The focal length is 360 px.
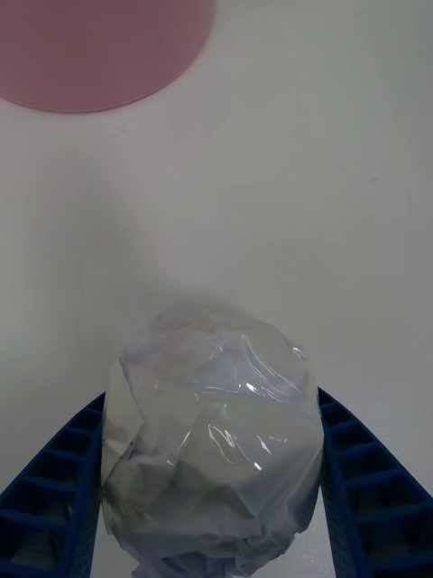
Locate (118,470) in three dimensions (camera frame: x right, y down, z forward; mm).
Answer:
(-25, 46, 91)

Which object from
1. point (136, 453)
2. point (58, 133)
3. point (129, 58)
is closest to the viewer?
point (136, 453)

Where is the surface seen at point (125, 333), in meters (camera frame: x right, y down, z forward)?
(-0.039, 0.019, 0.155)

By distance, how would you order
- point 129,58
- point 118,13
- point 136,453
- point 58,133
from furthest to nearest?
point 58,133
point 129,58
point 118,13
point 136,453

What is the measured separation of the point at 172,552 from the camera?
0.086 meters

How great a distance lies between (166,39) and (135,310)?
125mm

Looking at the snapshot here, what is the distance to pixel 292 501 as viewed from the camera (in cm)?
8.9

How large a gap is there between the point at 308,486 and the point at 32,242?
15.1 cm

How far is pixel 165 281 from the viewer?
0.161 meters

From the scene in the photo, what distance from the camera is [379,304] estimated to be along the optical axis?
6.29 inches

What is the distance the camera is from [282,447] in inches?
3.48

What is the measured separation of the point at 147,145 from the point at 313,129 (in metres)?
0.086

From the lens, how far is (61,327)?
0.156m

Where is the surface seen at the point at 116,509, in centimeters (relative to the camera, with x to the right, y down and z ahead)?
(-2.5, 5.6, 9.0)

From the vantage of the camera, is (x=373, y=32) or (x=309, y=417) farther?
(x=373, y=32)

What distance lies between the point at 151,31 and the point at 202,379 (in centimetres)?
15.0

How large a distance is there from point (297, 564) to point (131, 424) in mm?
100

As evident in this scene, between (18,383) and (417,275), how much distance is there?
18.4 centimetres

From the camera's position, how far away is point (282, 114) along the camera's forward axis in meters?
0.184

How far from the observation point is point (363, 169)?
17.7cm

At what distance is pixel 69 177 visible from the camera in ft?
0.570

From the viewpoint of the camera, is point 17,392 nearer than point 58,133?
Yes
